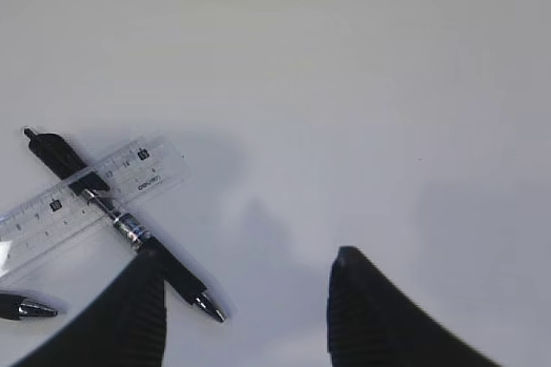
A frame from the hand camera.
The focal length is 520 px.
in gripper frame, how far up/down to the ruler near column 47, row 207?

59 mm down

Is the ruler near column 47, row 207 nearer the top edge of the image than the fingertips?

yes

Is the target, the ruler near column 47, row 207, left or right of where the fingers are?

left

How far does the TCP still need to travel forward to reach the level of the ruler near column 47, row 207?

130 mm

